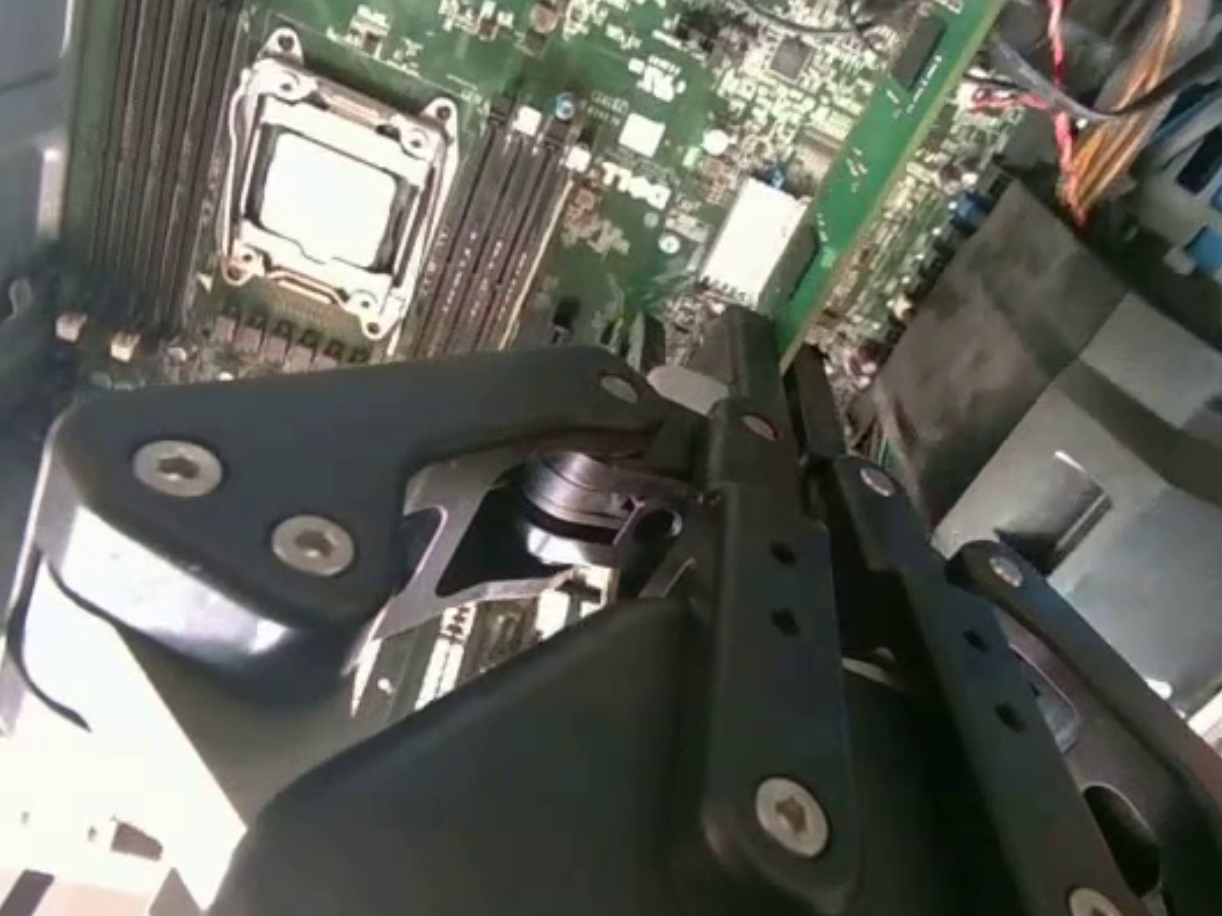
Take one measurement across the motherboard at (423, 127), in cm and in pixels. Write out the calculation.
Real size ≈ 33.3 cm
Opposite edges: (74, 124), (1002, 132)
Apparent size = √((1002 - 74)² + (132 - 124)²) = 928 px
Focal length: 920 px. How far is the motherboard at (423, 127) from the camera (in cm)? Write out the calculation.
Distance = focal length · real size / apparent size = 920 · 33.3 / 928 = 33.0 cm
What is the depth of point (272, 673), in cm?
7.1
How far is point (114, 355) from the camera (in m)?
0.357
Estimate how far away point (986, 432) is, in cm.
27.3
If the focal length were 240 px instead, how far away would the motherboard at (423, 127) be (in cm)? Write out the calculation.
Distance = focal length · real size / apparent size = 240 · 33.3 / 928 = 8.6 cm
